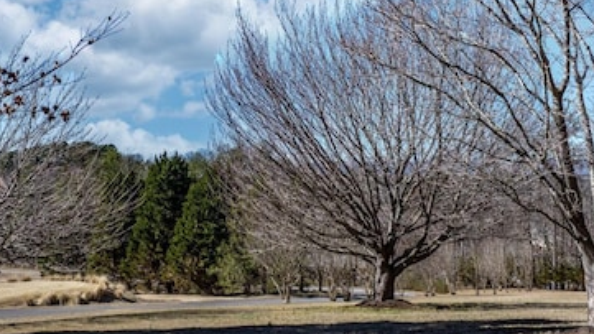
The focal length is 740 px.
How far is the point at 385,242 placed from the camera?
1754cm

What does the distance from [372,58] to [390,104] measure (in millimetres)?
6808

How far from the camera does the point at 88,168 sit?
18.5 m

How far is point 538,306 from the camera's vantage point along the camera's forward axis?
18587 mm

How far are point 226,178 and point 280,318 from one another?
5.48 metres

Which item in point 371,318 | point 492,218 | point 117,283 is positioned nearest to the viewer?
point 371,318

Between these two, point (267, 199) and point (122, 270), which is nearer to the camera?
point (267, 199)

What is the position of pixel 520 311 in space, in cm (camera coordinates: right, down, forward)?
(492, 320, 1662)

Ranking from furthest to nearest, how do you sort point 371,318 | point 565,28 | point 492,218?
point 492,218 → point 371,318 → point 565,28

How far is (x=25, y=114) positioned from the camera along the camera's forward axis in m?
14.5

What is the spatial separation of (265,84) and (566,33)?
836cm

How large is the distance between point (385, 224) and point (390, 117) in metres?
2.72

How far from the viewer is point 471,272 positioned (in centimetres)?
3403

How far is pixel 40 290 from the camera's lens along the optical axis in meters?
25.0

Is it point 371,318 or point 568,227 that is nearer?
point 568,227

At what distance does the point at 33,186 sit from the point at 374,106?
24.7ft

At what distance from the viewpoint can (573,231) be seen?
944 centimetres

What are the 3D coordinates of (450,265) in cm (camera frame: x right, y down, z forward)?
(623, 404, 3070)

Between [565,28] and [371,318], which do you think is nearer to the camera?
[565,28]

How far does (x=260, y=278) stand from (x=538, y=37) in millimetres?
25003

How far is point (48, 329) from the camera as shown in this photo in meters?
13.4

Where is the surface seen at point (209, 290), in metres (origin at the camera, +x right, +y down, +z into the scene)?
(-4.06, 5.74, 34.22)

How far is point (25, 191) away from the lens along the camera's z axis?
597 inches
